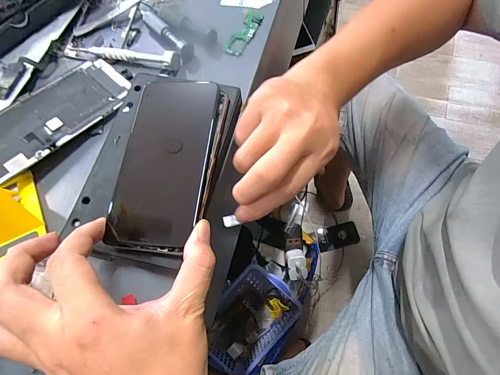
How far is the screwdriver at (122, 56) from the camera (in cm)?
31.2
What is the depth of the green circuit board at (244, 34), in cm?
32.2
